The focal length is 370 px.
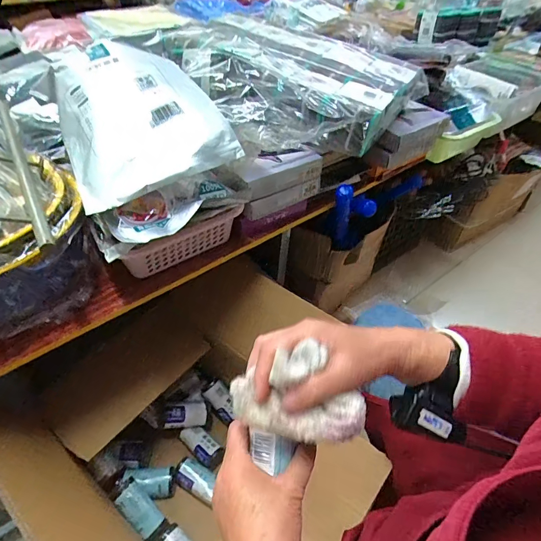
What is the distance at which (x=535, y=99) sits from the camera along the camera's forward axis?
92.8 centimetres

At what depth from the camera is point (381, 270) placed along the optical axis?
4.168 ft

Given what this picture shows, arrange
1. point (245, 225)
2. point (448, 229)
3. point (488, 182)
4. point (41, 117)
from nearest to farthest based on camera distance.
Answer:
point (245, 225) < point (41, 117) < point (488, 182) < point (448, 229)

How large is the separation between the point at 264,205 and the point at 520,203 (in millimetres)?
1102

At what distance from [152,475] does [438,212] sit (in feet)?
2.917

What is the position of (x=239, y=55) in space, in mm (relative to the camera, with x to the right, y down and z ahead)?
(-50, -346, 594)

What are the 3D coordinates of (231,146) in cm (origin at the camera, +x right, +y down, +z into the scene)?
(-5.4, -17.1, 50.9)

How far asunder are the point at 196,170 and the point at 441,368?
14.45 inches

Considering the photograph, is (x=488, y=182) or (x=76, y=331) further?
(x=488, y=182)

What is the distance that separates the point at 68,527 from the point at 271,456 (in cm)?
33.7

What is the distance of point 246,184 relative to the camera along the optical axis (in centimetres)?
55.3

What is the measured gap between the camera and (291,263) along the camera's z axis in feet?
3.277

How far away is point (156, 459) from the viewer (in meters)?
0.778

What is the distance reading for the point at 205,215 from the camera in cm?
52.4

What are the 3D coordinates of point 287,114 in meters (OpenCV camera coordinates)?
(0.025, -0.228, 0.538)

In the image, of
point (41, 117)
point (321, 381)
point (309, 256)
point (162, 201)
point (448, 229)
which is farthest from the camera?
point (448, 229)

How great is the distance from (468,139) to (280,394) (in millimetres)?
750

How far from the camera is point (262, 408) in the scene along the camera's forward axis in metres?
0.301

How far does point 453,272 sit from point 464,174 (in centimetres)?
46.2

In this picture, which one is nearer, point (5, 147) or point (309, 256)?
point (5, 147)

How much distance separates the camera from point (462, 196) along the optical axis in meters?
1.098

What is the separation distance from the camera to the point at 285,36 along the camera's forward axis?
0.799m

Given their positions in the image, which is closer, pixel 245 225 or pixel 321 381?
pixel 321 381
